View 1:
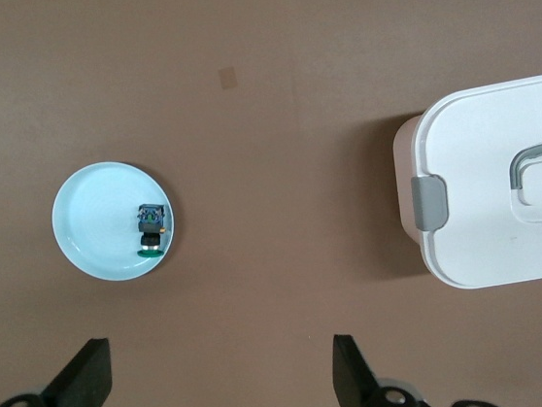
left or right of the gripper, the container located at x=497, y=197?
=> right
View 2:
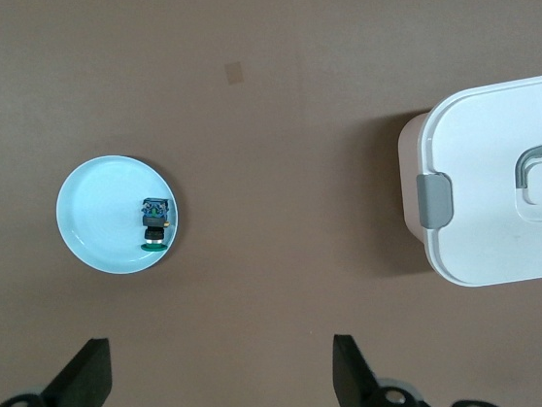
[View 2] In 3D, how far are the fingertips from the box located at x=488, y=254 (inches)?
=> approx. 16.2 inches
